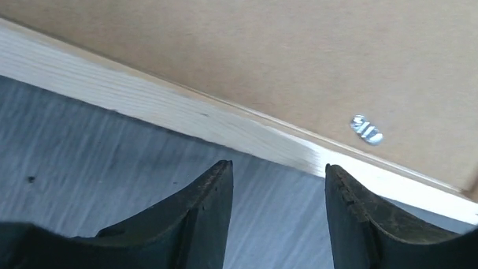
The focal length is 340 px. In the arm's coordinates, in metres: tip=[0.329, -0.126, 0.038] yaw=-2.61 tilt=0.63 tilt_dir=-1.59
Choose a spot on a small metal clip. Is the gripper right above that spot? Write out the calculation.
Small metal clip: pixel (363, 128)
Where the gripper would land: (271, 161)
Offset right in the picture ≈ 0.052 m
Offset up in the picture ≈ 0.008 m
Picture right, in the arm's axes = (cos(yaw), sin(yaw)) = (cos(-2.61), sin(-2.61)) = (-0.862, -0.507)
Picture up, in the arm's axes = (-sin(yaw), cos(yaw)) = (0.507, -0.862)
Move = offset right · picture right + offset up · picture up = 0.052 · (-0.862, -0.507) + 0.008 · (0.507, -0.862) = (-0.041, -0.033) m
Target = tip + move = (0.329, -0.126) + (-0.041, -0.033) = (0.288, -0.159) m
Length of the move = √((-0.041)² + (-0.033)²) = 0.053 m
Lined up (within 0.02 m)? 0.053 ≥ 0.02, so no
